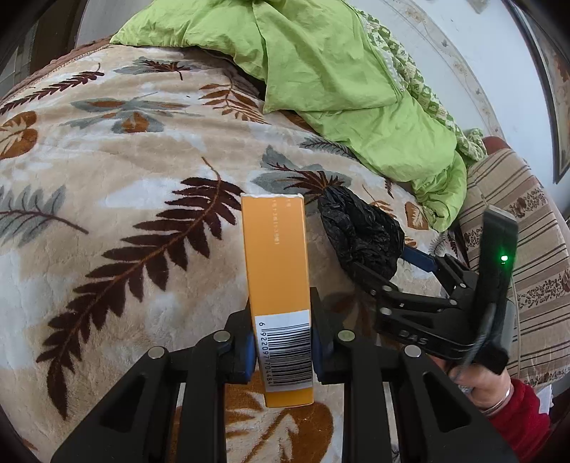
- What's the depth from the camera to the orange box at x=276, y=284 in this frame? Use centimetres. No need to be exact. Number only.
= 8
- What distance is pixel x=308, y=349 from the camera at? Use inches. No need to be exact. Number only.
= 3
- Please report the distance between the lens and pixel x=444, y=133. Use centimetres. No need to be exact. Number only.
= 48
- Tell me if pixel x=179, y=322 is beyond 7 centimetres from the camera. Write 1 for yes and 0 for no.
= 1
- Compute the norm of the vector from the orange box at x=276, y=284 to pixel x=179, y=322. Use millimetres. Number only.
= 80
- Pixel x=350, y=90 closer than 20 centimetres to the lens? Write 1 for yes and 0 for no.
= 0
